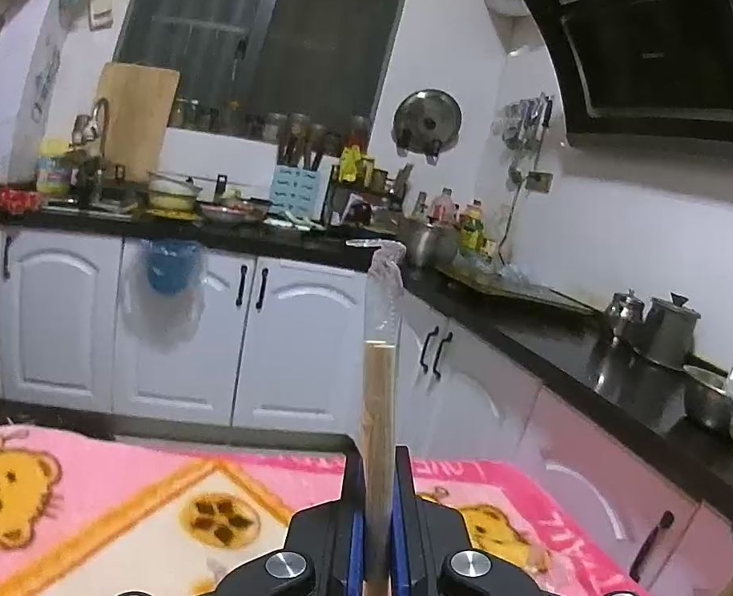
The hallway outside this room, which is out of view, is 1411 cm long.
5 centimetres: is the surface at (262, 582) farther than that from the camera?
Yes

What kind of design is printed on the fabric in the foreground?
It has yellow cartoon animal faces and bold orange-yellow bands on a pink and cream background.

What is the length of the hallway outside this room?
1411 cm

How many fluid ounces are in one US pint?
16 fluid ounces

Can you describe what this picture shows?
A gripper holds a wooden stick with clear plastic at its tip above a patterned cloth, in a kitchen with white cabinets and a cluttered dark countertop.

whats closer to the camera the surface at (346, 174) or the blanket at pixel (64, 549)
The blanket at pixel (64, 549)

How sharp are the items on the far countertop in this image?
They look rather soft and smeared, with little fine detail.

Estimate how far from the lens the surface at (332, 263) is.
~154.1 centimetres

